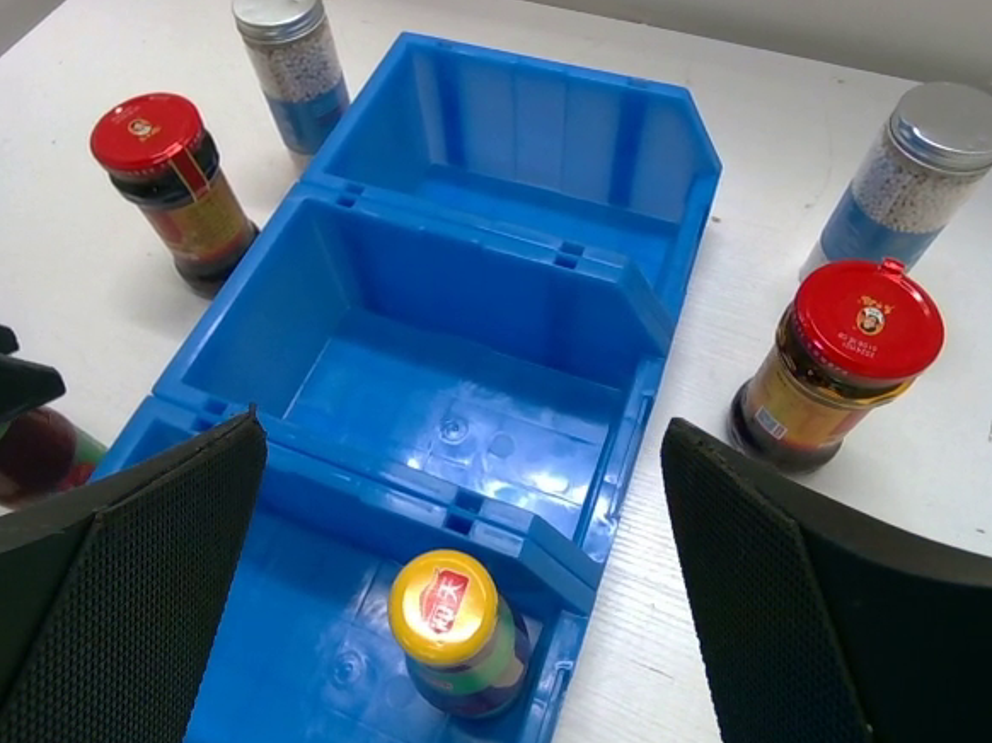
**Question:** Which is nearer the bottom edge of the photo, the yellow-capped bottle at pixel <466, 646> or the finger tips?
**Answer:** The yellow-capped bottle at pixel <466, 646> is nearer the bottom of the photo than the finger tips.

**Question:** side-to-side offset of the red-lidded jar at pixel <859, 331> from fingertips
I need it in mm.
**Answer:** 176 millimeters to the right, more or less.

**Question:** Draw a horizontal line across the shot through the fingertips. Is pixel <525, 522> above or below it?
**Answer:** In the shot, pixel <525, 522> is below the fingertips.

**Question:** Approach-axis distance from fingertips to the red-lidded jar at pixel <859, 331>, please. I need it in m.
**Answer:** 0.121 meters.

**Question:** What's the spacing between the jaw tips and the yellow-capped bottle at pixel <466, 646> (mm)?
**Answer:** Distance is 80 millimeters.

